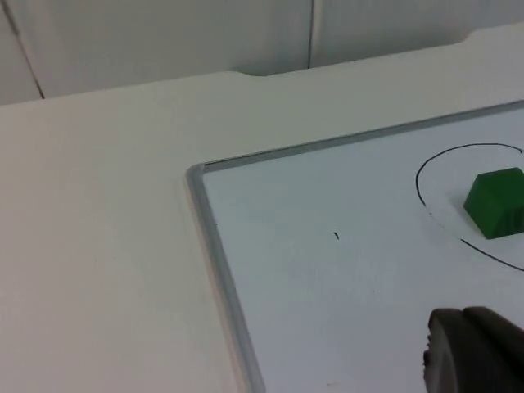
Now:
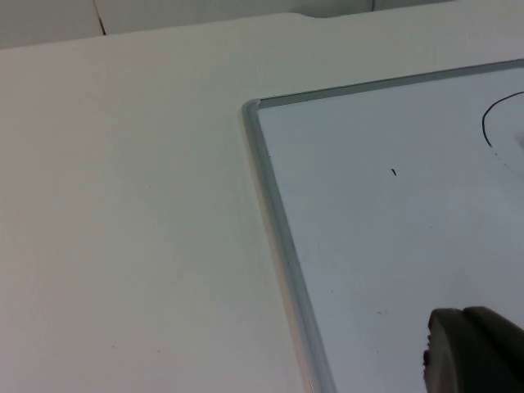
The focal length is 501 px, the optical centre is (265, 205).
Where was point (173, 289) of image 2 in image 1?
[120, 375]
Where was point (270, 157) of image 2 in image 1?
[216, 224]
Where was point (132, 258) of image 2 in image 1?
[75, 343]
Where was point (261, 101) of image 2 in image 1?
[205, 165]
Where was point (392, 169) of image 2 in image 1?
[335, 233]
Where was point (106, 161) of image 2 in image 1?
[46, 236]
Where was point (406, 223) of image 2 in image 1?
[350, 289]
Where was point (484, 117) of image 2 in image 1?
[417, 175]
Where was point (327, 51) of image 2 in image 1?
[268, 111]
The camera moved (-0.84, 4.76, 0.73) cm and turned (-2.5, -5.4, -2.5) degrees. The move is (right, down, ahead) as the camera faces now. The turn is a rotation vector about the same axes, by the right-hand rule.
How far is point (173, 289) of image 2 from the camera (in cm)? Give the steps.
Match in image 1: (120, 375)
Lens distortion: small
Without the rotation = (120, 375) rotated by (2.5, 5.4, 2.5) degrees = (165, 342)
Shift in y = 342 − 289 = 53 px
Pixels from centre = 342 − 205 = 137 px
Depth = (focal length × move down − pixels from centre × move ahead) / shift = (501 × 4.76 − 137 × 0.73) / 53 = (2384.76 − 100.01) / 53 = 2284.75 / 53 = 43.1 cm
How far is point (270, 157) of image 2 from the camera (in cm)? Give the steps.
Match in image 1: (216, 224)
Lens distortion: small
Without the rotation = (216, 224) rotated by (2.5, 5.4, 2.5) degrees = (263, 201)
Shift in y = 201 − 157 = 44 px
Pixels from centre = 201 − 205 = -4 px
Depth = (focal length × move down − pixels from centre × move ahead) / shift = (501 × 4.76 − (-4) × 0.73) / 44 = (2384.76 − (-2.92)) / 44 = 2387.68 / 44 = 54.3 cm
